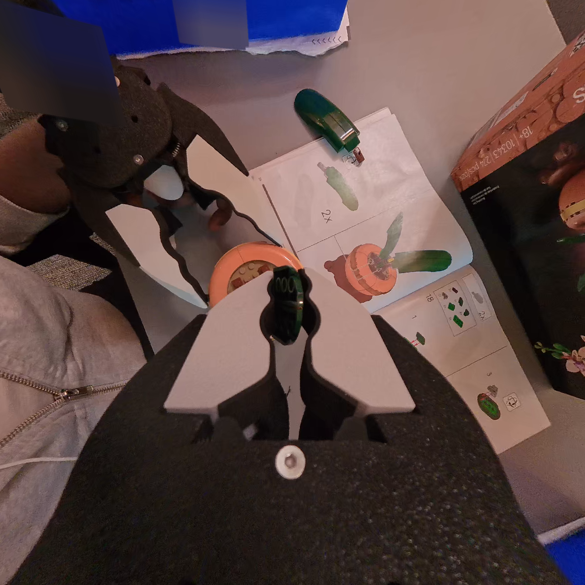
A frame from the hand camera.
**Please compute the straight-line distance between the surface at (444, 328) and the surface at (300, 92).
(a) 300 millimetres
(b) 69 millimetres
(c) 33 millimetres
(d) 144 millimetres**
a

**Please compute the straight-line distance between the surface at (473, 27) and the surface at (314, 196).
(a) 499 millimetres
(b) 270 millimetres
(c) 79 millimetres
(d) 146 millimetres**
b

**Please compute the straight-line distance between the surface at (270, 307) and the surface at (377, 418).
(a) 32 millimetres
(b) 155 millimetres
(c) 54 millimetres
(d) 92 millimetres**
c

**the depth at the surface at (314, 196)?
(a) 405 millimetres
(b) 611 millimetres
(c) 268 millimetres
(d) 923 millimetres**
c

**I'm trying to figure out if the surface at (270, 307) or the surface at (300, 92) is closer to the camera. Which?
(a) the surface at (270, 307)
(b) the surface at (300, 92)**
a

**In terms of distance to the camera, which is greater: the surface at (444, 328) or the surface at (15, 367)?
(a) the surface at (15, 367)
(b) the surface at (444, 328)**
b

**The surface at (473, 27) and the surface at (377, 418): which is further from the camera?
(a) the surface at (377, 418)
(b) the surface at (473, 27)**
b

